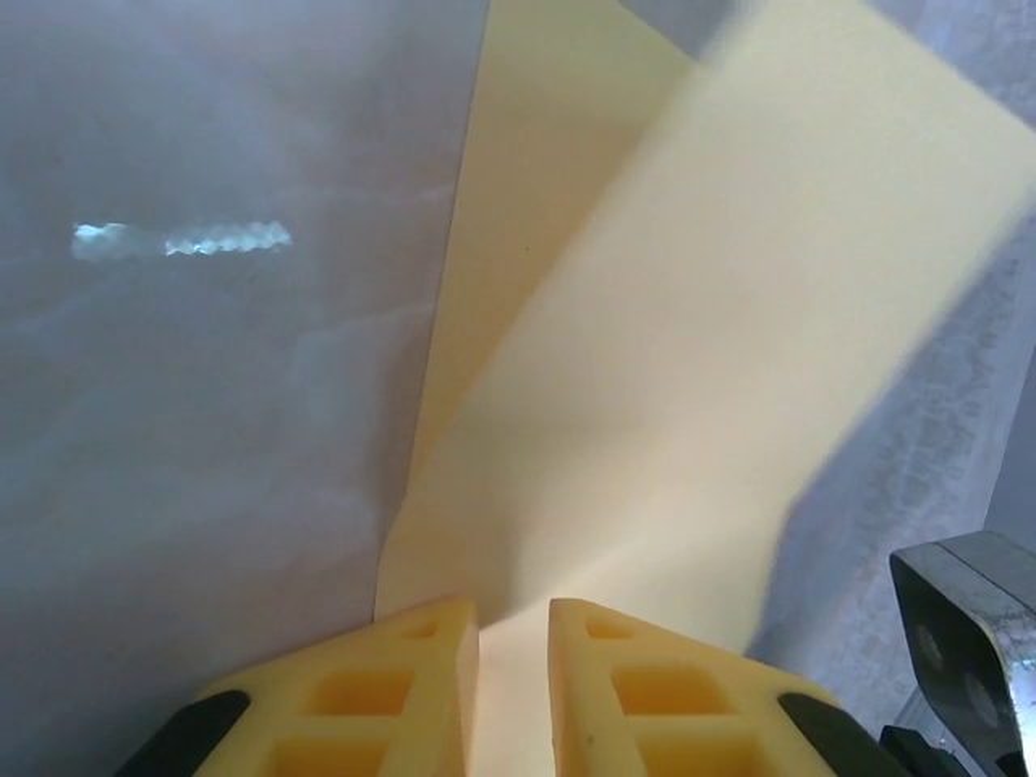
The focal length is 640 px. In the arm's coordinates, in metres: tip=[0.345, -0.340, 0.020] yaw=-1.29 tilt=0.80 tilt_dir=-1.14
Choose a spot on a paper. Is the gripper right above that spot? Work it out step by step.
Paper: at (811, 203)
Where the gripper would land: (486, 608)
Gap right in the picture ≈ 0.096 m
Gap up in the picture ≈ 0.056 m
Picture right, in the arm's axes = (cos(yaw), sin(yaw)) = (cos(-1.29), sin(-1.29)) = (0.277, -0.961)
Picture up, in the arm's axes = (-sin(yaw), cos(yaw)) = (0.961, 0.277)
Move = gap right × picture right + gap up × picture up = 0.096 × (0.277, -0.961) + 0.056 × (0.961, 0.277) = (0.080, -0.077) m
New position = tip + move = (0.345, -0.340) + (0.080, -0.077) = (0.425, -0.417) m
Distance to move = √(0.080² + (-0.077)²) = 0.111 m
Lined up (within 0.02 m)? 0.111 ≥ 0.02, so no
